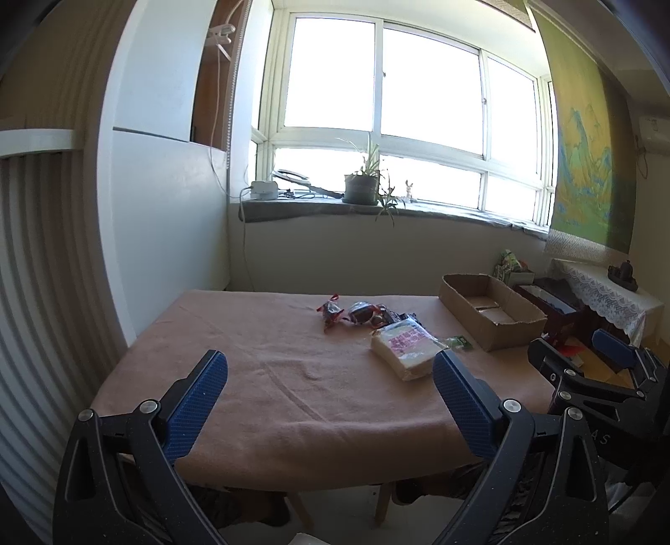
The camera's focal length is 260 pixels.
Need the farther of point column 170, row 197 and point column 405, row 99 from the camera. point column 405, row 99
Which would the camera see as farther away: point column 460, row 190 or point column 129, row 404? point column 460, row 190
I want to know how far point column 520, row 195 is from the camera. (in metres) 1.68
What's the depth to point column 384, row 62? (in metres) 1.33
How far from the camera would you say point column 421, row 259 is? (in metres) 1.02
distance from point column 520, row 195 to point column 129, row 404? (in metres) 2.55
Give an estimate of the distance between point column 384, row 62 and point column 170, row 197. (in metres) 1.75
